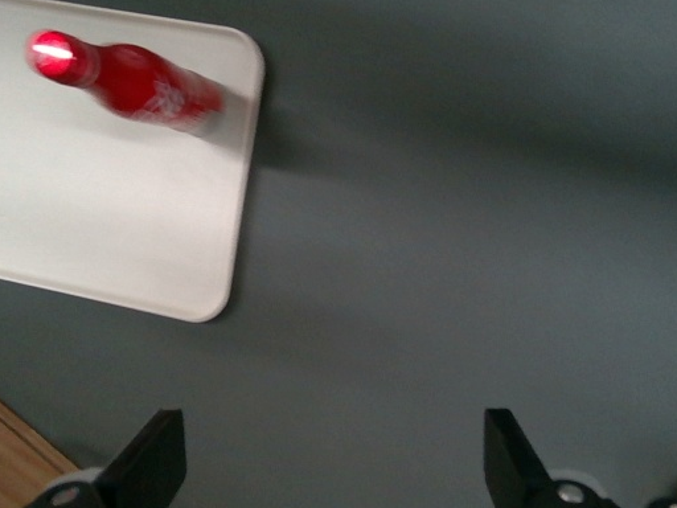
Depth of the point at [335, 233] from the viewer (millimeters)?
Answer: Looks like 458 mm.
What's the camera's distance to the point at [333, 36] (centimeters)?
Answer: Close to 43.8 cm.
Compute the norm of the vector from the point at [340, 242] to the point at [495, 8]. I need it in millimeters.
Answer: Somewhere around 238 mm.
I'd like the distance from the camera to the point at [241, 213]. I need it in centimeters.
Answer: It's 46.8 cm away.
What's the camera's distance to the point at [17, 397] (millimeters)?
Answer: Somewhere near 525 mm.
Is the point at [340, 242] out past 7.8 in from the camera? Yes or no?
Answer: Yes
